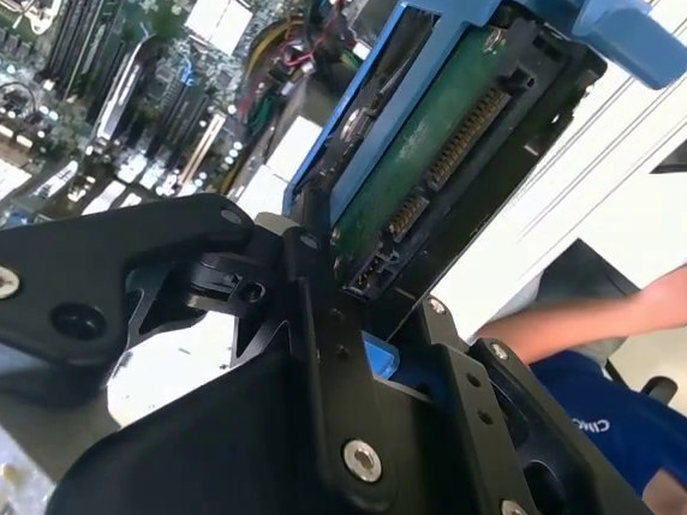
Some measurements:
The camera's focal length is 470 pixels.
Prompt: What's the z-distance of the surface at 65,239 from the camera?
A. 0.116 metres
B. 0.074 metres
Response: B

Prompt: In three-dimensional space, how far apart are the surface at 65,239 and the surface at 174,226 (meters)?
Response: 0.020 metres.

Prompt: Taking the surface at 219,228 as the reference, how far behind it is the surface at 354,274 in depth (meters)?
Response: 0.020 metres.

Prompt: Please estimate how far the surface at 442,124 lies from the surface at 354,274.
A. 0.025 metres
B. 0.040 metres
Response: B

Prompt: What's the range from the camera to the surface at 174,226?
A. 0.021 metres
B. 0.089 metres
C. 0.034 metres
D. 0.055 metres
Response: B

